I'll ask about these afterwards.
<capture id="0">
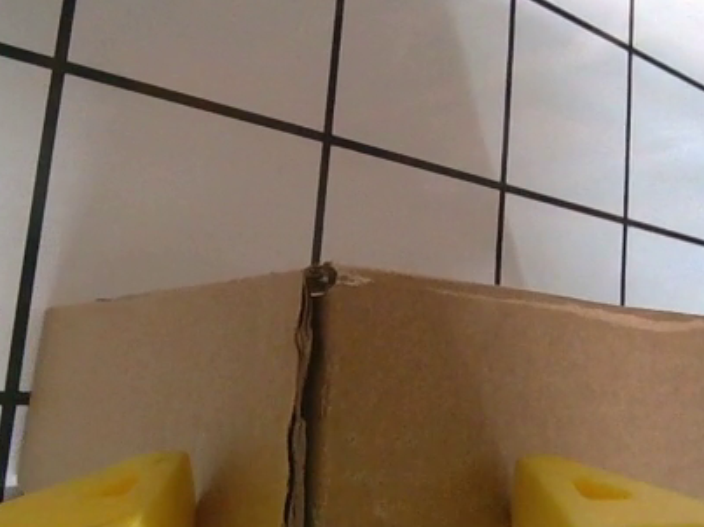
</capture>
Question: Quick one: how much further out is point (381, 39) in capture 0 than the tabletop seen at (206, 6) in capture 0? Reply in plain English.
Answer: How much farther point (381, 39) in capture 0 is than the tabletop seen at (206, 6) in capture 0 from the camera: 47 mm.

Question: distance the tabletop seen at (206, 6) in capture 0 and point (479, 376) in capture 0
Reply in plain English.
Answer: The actual distance between the tabletop seen at (206, 6) in capture 0 and point (479, 376) in capture 0 is close to 189 mm.

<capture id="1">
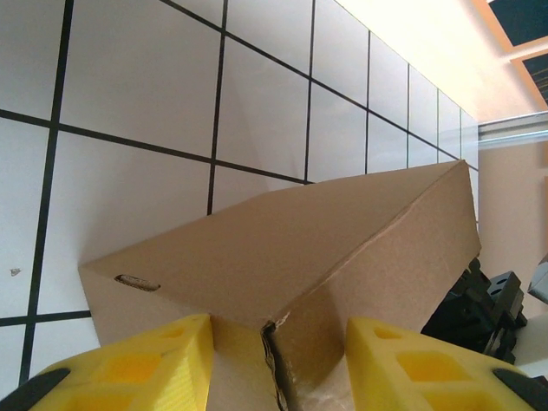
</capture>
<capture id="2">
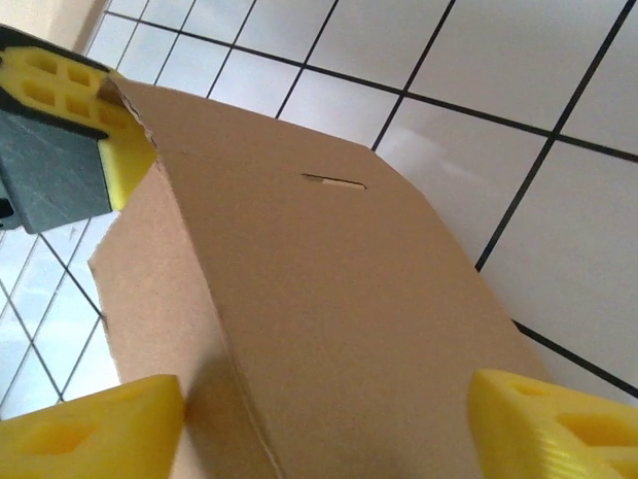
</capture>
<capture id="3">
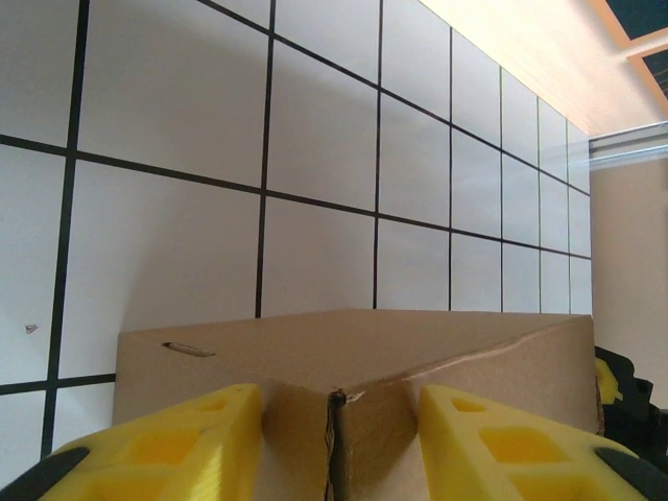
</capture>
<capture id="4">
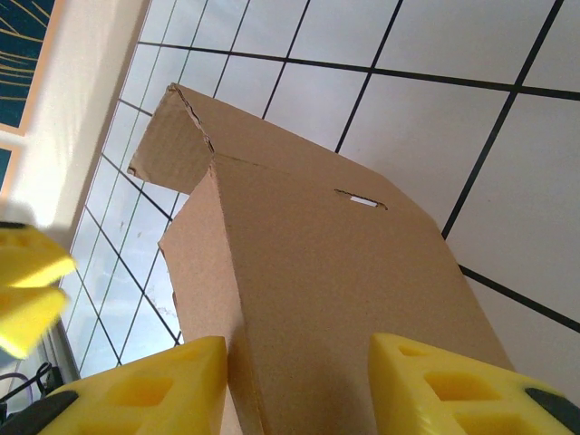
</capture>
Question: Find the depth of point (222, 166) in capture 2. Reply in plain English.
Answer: Along the camera's viewing axis, point (222, 166) in capture 2 is 133 mm out.

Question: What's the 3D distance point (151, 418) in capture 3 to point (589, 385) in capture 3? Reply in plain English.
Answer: A string stretched from point (151, 418) in capture 3 to point (589, 385) in capture 3 would measure 179 mm.

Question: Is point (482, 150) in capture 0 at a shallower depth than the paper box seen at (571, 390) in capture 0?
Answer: no

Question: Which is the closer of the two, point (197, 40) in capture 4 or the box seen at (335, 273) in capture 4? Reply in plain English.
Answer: Of point (197, 40) in capture 4 and the box seen at (335, 273) in capture 4, the lower depth value goes to the box seen at (335, 273) in capture 4.

